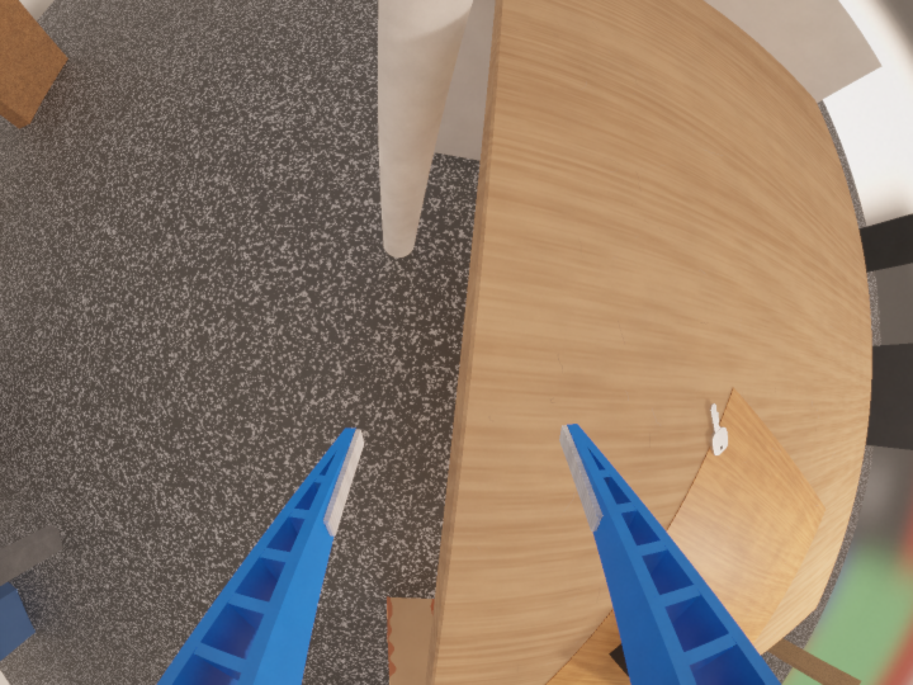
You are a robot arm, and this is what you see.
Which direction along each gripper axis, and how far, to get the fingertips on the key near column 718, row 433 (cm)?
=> right: 20.6 centimeters / down: 7.4 centimeters / forward: 7.4 centimeters
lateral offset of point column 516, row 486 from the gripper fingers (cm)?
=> right: 3.4 centimeters
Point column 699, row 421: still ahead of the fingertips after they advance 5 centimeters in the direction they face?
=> yes
